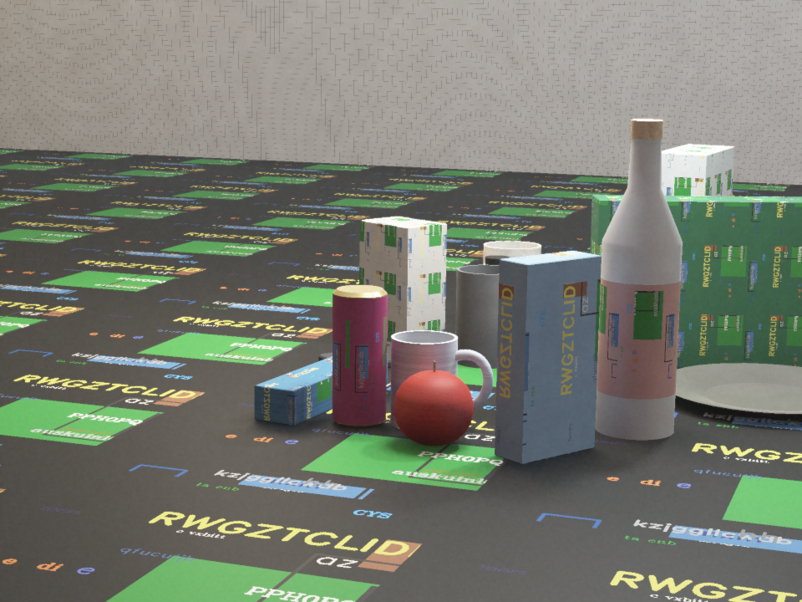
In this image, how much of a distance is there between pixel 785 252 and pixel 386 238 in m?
0.469

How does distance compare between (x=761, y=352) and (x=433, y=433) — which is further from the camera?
(x=761, y=352)

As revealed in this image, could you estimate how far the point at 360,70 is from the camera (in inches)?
164.40

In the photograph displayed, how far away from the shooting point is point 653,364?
1.442 m

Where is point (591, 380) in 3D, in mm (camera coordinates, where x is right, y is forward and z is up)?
(176, 1408, -74)

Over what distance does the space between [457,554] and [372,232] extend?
0.784 m

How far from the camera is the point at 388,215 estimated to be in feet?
10.242

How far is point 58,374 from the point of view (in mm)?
1692

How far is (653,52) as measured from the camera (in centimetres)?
390.2

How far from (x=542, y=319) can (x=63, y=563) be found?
48.0cm

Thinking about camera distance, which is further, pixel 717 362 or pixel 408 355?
pixel 717 362

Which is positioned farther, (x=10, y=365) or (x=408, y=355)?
(x=10, y=365)

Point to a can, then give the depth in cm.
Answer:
[359, 356], 146.3 cm

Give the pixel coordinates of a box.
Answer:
[406, 270]

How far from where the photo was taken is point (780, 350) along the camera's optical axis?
1761 mm

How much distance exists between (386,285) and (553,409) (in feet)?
1.682

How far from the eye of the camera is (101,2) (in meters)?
4.407

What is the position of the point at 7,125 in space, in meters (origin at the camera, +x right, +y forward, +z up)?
(-1.183, 4.581, 0.526)

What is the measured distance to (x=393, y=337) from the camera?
148.7cm
